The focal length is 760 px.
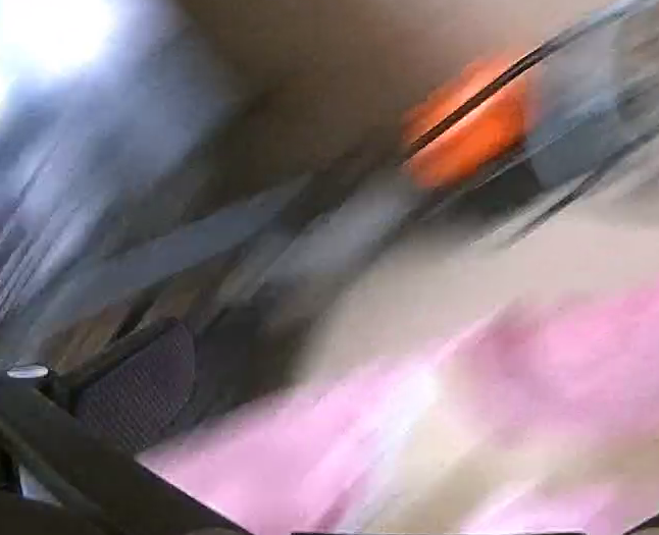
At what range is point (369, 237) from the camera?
519 mm

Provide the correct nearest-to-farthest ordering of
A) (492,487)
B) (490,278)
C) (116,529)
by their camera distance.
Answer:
(116,529), (492,487), (490,278)

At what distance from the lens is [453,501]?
304mm

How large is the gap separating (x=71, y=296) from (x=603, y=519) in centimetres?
54.5

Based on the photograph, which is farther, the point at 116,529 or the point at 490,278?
the point at 490,278

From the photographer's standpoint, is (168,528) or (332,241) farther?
(332,241)

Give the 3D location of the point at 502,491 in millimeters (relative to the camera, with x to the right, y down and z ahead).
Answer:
(64, 89, 283)

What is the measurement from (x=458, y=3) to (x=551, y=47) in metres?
0.060

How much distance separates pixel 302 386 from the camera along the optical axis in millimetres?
496

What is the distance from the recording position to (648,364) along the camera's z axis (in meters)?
0.279

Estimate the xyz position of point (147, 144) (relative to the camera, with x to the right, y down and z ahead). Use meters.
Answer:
(-0.137, -0.089, 0.553)

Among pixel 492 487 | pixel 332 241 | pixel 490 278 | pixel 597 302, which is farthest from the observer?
pixel 332 241

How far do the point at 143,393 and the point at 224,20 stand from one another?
17.45 inches

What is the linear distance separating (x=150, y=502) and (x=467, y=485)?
0.255m

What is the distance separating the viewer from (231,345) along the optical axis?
1.699 ft

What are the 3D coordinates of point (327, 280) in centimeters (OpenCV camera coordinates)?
(-0.1, 1.0, 56.6)

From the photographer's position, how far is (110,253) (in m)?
0.593

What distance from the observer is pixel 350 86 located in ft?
1.675

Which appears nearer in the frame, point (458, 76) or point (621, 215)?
point (621, 215)

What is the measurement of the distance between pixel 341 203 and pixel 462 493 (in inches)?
11.60

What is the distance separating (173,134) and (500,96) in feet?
0.857

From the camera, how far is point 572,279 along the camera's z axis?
1.180 ft

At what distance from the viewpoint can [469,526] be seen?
282 mm
